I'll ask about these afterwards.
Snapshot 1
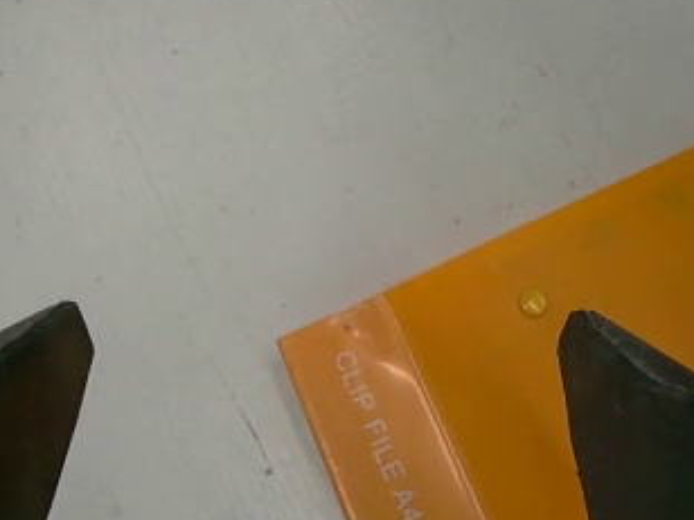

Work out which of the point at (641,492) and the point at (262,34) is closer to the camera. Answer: The point at (641,492)
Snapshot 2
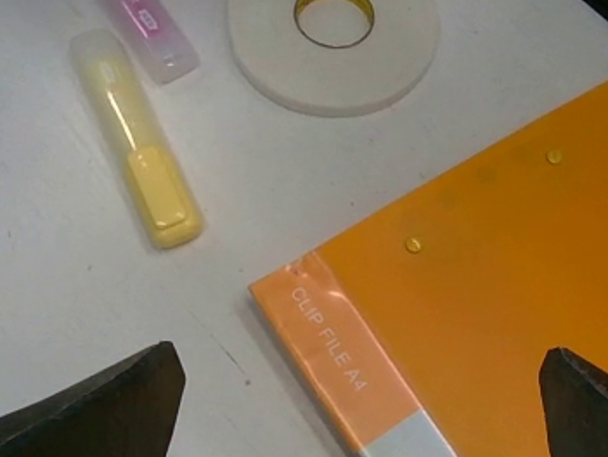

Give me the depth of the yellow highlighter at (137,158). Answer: 0.325 metres
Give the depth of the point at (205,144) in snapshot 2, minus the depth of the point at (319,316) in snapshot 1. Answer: 0.059 metres
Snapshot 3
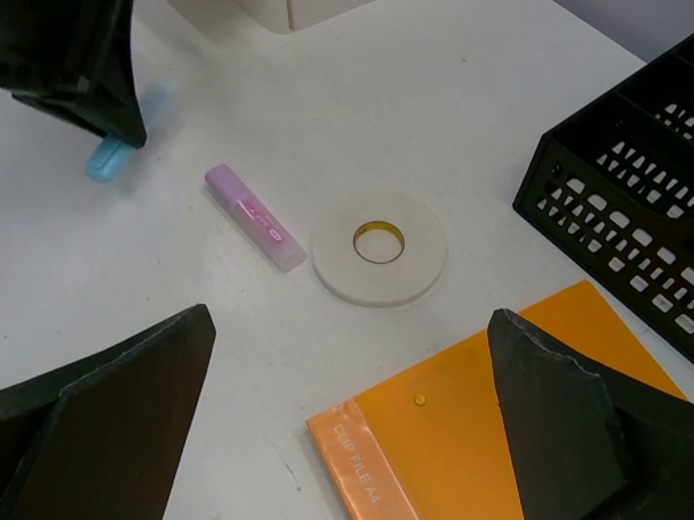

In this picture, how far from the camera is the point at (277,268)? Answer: 0.419 metres
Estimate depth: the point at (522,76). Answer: 0.542 metres
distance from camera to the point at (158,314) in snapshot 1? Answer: 0.298 metres
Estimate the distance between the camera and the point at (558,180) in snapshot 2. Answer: 0.324 metres
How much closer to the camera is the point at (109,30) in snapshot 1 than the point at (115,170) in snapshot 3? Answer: 0.084 metres
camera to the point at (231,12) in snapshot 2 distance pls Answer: 0.364 metres
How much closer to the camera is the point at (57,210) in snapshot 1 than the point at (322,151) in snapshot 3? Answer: 0.170 metres
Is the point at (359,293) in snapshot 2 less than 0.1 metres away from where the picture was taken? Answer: No
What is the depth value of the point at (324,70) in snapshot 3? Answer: 0.547 metres
